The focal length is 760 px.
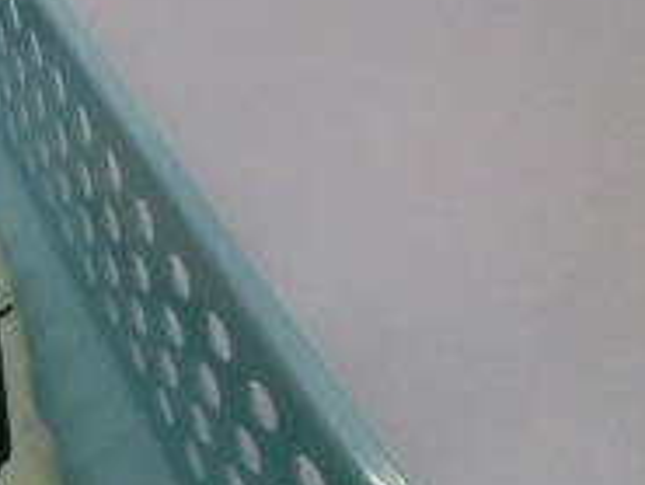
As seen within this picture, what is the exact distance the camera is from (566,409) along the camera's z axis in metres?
0.217

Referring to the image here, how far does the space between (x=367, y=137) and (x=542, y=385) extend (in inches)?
4.26

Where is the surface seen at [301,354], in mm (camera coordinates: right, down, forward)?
(-3, 17, 116)

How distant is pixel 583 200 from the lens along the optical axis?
10.84 inches

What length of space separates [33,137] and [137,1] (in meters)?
0.128

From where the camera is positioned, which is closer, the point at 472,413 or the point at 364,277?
the point at 472,413

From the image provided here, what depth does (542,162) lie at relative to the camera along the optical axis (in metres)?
0.286

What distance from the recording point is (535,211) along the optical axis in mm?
268

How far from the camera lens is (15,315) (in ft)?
0.620

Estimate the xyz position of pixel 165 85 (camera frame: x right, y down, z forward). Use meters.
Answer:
(-0.059, -0.058, 0.281)

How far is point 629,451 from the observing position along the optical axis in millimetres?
211

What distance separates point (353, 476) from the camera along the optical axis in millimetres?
105

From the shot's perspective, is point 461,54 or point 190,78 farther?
point 461,54

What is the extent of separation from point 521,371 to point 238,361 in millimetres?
120

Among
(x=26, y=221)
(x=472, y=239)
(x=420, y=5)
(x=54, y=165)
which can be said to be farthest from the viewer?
(x=420, y=5)

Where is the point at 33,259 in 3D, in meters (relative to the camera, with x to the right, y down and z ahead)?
(-0.085, 0.005, 0.216)

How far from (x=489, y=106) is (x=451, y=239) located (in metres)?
0.075

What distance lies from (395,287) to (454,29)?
148mm

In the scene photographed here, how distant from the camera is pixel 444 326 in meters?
0.229

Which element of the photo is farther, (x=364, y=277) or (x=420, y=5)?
(x=420, y=5)

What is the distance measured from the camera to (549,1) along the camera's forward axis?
1.185 feet

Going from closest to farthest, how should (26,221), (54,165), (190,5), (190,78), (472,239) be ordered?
(54,165) < (26,221) < (472,239) < (190,78) < (190,5)
